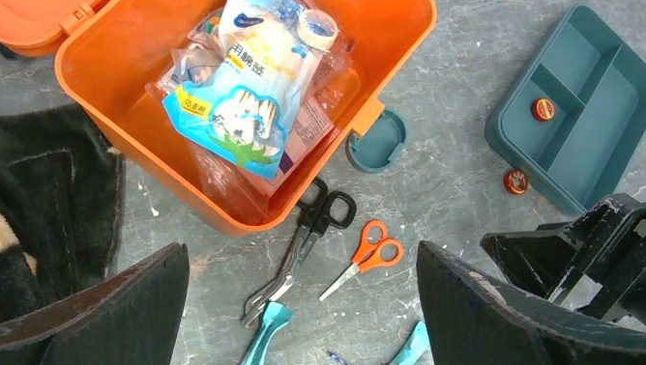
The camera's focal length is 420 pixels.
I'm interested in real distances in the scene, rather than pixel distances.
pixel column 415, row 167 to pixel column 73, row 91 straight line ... 30.1 cm
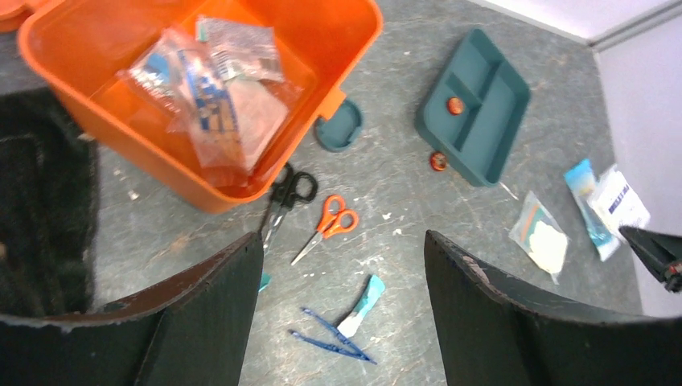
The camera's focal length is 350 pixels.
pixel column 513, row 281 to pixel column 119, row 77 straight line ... 34.3 cm
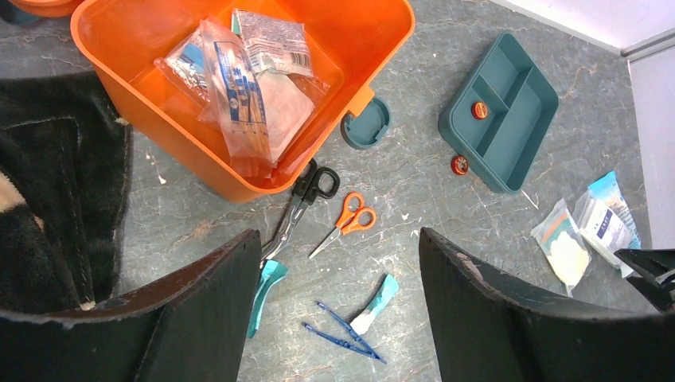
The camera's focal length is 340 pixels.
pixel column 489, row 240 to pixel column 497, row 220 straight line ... 3.5 cm
